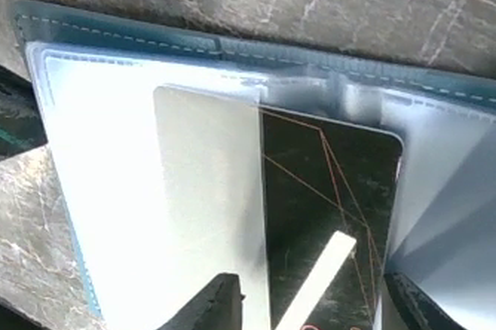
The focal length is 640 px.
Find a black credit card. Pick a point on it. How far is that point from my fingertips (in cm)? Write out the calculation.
Where the fingertips would meet: at (312, 286), depth ≈ 14.9 cm
Black credit card: at (331, 161), depth ≈ 13.2 cm
Forward = object depth - fingertip depth = 13.2 - 14.9 = -1.7 cm
Right of the fingertips ≈ 0.4 cm
Down from the fingertips ≈ -2.8 cm
Distance = sqrt(forward^2 + right^2 + down^2) = sqrt((-1.7)^2 + 0.4^2 + (-2.8)^2) = 3.3 cm
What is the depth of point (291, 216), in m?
0.144
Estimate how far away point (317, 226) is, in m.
0.143
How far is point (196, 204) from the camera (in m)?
0.152
